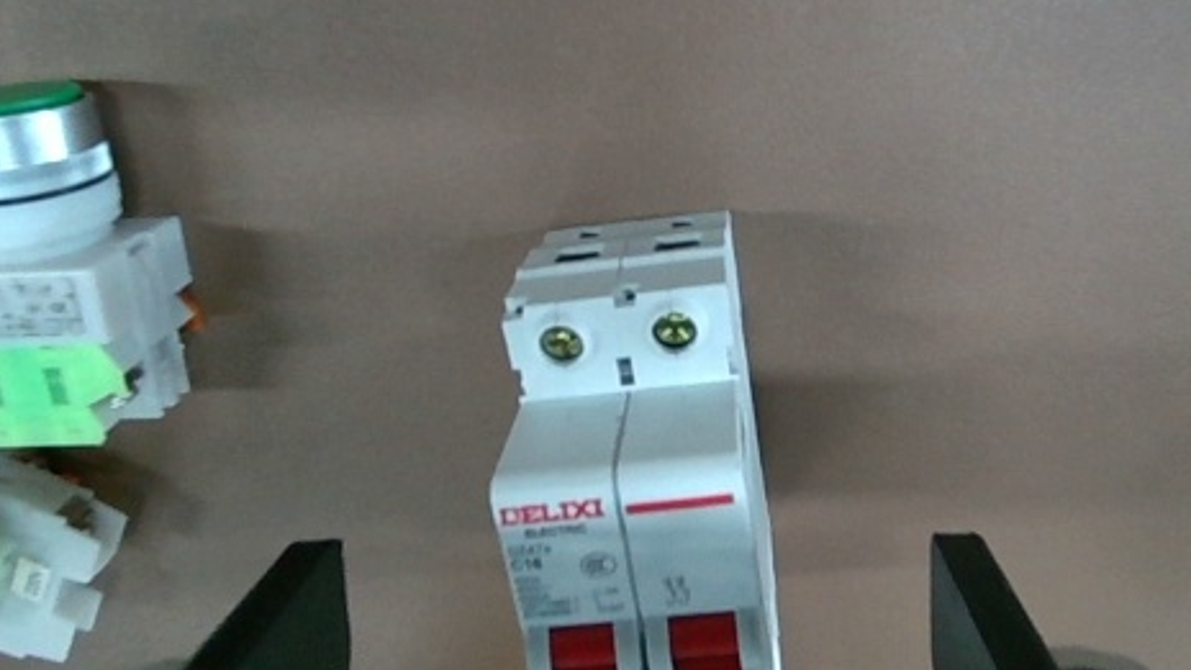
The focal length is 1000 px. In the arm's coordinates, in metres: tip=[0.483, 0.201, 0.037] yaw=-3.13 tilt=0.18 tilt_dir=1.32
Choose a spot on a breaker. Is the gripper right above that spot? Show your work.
Breaker: pixel (635, 489)
Where the gripper would land: (638, 555)
Offset right in the picture ≈ 0.002 m
Offset up in the picture ≈ 0.026 m
Picture right, in the arm's axes = (cos(yaw), sin(yaw)) = (cos(-3.13), sin(-3.13)) = (-1.000, -0.012)
Picture up, in the arm's axes = (-sin(yaw), cos(yaw)) = (0.012, -1.000)
Move = offset right · picture right + offset up · picture up = 0.002 · (-1.000, -0.012) + 0.026 · (0.012, -1.000) = (-0.002, -0.026) m
Goal = tip + move = (0.483, 0.201) + (-0.002, -0.026) = (0.481, 0.175) m
Length of the move = √((-0.002)² + (-0.026)²) = 0.026 m
Lined up (within 0.02 m)? 0.026 ≥ 0.02, so no
